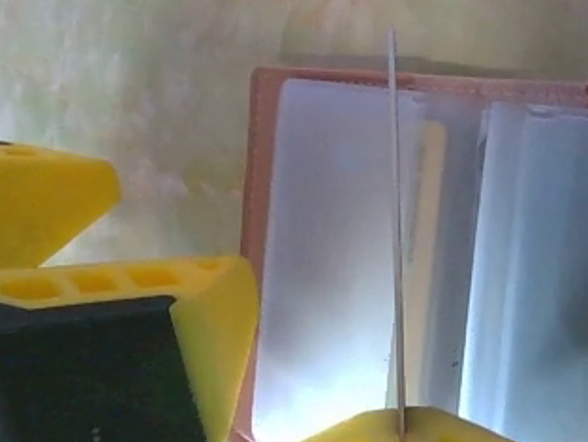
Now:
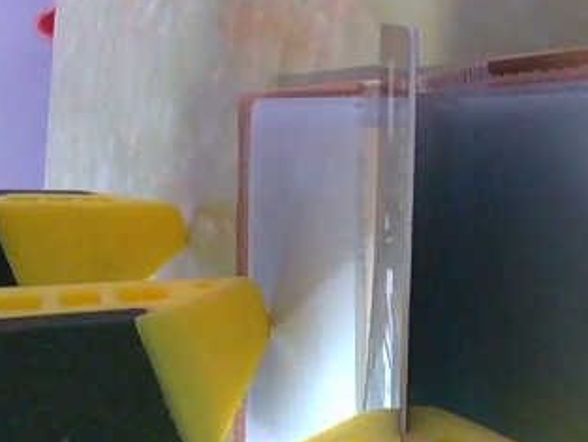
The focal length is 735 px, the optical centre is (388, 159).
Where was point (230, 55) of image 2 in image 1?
[208, 17]
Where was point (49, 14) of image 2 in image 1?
out of view
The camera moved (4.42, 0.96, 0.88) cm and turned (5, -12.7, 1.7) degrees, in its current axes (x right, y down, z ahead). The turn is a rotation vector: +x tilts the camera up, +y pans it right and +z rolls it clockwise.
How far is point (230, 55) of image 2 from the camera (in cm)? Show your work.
Same point in image 1: (208, 17)
Lens distortion: small
Without the rotation = (208, 17) rotated by (-5, 12.7, -1.7) degrees = (373, 89)
Disparity in x = 373 − 230 = 143 px
Pixels from centre = 373 − 388 = -15 px
Depth = (focal length × move right − pixels from centre × move ahead) ÷ disparity = (735 × 4.42 − (-15) × 0.88) ÷ 143 = (3248.7 − (-13.2)) ÷ 143 = 3261.9 ÷ 143 = 22.8 cm
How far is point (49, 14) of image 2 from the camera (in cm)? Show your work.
Same point in image 1: out of view, so can't triangulate
Depth by eye ≈ 62.5 cm
